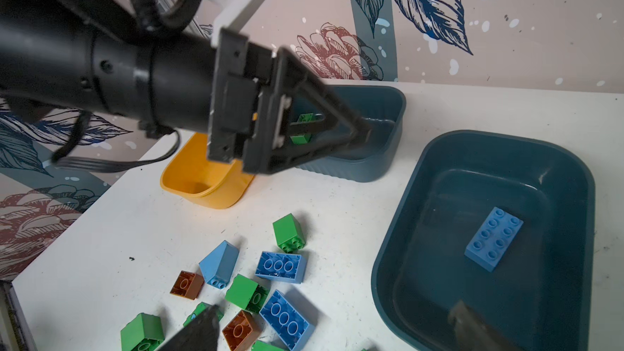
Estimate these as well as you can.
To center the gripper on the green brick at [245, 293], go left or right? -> Left.
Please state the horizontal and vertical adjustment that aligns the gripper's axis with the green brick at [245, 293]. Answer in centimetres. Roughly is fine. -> 12 cm left, 17 cm down.
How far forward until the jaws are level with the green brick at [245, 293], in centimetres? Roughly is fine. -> 15 cm.
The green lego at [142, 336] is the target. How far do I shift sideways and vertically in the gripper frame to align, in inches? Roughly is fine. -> 10 in left, 9 in down.
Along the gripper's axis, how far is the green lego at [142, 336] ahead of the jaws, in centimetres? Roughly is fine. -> 13 cm.
